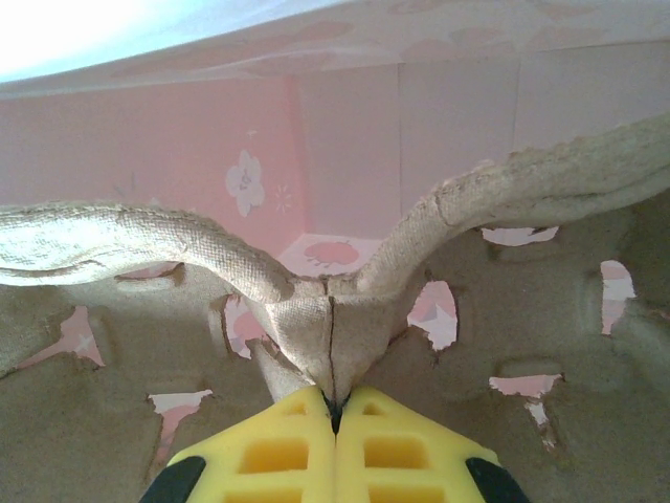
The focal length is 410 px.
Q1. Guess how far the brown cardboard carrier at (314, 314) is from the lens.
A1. 8.5 cm

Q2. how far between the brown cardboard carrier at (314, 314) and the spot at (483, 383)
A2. 5.5 cm

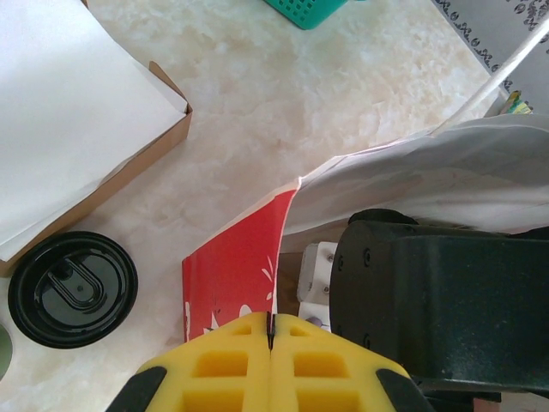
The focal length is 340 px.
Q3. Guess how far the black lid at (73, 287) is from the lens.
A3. 27.1 cm

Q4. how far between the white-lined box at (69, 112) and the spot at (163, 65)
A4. 12.3 cm

